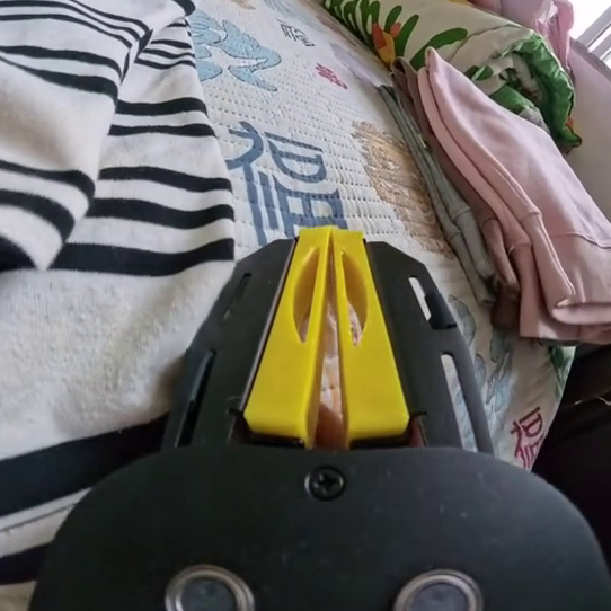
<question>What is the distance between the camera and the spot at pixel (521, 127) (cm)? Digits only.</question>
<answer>45.3</answer>
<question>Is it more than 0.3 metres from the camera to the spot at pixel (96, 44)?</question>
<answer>No</answer>
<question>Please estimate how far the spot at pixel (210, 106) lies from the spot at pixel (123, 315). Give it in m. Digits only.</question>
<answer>0.189</answer>
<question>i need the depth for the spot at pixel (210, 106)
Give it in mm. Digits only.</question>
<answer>209</answer>
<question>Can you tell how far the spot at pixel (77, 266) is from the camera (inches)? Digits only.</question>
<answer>3.7</answer>
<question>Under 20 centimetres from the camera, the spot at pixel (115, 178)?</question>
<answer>Yes</answer>
